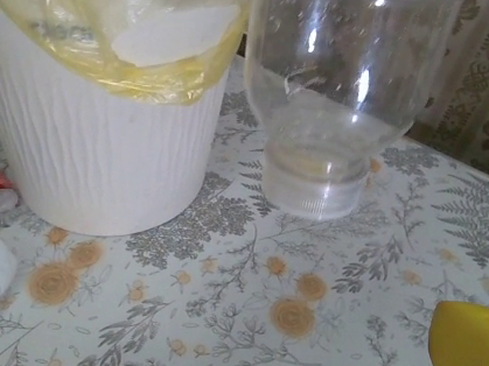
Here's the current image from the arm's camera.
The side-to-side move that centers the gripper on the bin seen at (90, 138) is 3.2 inches left.
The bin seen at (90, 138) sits 14.2 inches from the camera.
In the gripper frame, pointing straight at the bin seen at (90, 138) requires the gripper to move down.
